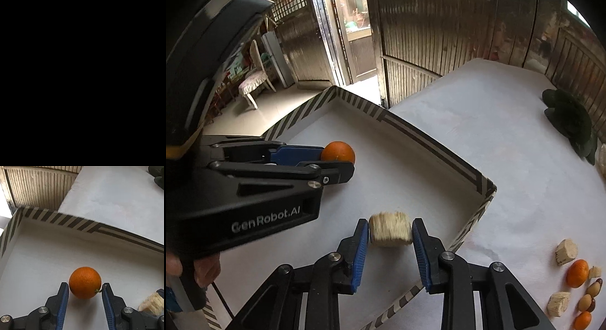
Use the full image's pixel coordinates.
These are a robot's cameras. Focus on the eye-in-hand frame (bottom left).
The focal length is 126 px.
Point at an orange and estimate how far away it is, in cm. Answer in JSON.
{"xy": [85, 283], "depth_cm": 10.8}
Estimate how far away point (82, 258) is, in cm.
14.8
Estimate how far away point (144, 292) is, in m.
0.143
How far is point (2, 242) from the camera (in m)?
0.113
